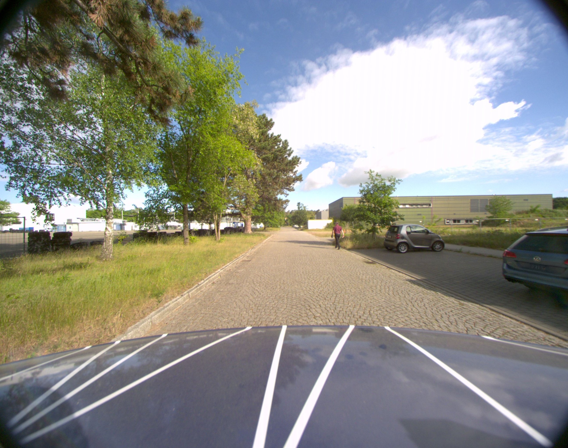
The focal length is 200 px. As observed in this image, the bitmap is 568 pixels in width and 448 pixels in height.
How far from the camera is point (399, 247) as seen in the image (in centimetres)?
1059

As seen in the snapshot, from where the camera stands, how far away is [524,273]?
4.21 meters

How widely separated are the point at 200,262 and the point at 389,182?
12.8 meters

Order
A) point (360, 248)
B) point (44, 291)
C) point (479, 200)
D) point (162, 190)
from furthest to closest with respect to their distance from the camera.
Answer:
1. point (479, 200)
2. point (360, 248)
3. point (162, 190)
4. point (44, 291)

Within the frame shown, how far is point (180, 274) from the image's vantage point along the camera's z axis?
579 cm

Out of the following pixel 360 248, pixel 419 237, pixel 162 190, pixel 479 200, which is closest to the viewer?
pixel 419 237

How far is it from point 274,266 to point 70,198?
307 inches

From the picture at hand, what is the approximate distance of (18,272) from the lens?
231 inches

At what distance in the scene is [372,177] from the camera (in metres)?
14.3

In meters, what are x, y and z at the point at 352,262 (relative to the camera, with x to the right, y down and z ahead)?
(3.08, 1.66, 9.06)

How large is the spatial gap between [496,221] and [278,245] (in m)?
61.7

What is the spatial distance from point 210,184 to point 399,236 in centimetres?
1153

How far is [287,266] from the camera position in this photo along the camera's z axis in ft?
26.6

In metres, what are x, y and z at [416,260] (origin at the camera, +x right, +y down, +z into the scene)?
(6.09, 1.57, 9.21)

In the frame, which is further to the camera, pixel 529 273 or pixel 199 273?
pixel 199 273

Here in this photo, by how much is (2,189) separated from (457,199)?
3464 inches

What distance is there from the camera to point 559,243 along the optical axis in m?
3.81

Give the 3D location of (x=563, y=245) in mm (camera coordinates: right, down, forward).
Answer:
(5179, 367, 3712)

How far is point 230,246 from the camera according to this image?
41.5 feet

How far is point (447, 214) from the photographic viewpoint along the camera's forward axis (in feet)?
214

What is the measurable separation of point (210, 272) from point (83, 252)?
7.36 m

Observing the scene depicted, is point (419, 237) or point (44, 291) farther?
point (419, 237)

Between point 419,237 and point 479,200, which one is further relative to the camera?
point 479,200
